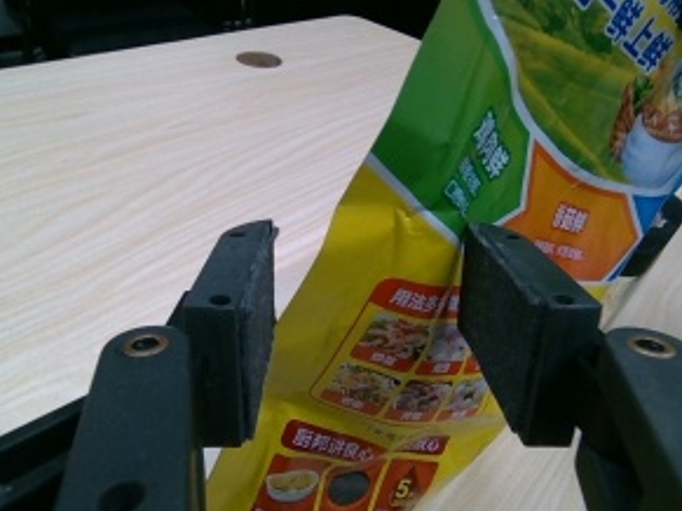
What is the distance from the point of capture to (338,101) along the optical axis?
48.9 centimetres

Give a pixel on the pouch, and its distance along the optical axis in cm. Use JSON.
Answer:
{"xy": [427, 336], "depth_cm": 11.6}

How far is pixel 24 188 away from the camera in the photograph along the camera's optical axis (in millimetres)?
316

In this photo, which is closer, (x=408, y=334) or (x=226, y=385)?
(x=226, y=385)

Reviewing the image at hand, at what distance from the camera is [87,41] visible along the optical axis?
3.523ft

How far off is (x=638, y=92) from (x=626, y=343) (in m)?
0.09

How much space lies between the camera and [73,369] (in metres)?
0.22

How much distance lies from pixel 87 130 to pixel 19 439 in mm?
372

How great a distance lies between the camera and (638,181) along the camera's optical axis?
0.456 feet

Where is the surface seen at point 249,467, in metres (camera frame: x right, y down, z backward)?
(-0.022, 0.050, -0.119)

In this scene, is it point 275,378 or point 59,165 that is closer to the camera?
point 275,378

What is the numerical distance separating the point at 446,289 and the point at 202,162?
0.29m

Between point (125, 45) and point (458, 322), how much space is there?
1219 millimetres

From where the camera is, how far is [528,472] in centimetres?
21.6

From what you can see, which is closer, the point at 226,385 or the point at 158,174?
the point at 226,385

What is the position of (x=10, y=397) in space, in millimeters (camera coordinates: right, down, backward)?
(-137, 59, -207)

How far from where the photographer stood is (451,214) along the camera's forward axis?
105 millimetres

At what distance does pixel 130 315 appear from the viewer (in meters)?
0.25
